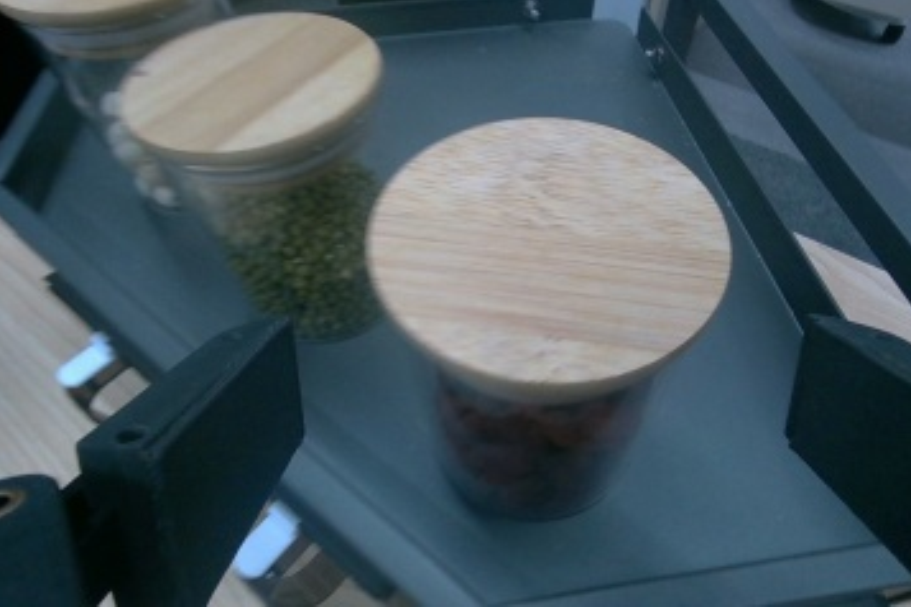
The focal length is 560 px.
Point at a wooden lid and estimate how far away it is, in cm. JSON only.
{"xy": [547, 241], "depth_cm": 10.1}
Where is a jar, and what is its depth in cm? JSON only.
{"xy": [248, 98], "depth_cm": 13.3}
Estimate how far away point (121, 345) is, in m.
0.191
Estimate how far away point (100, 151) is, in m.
0.248
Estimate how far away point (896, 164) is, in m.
1.313
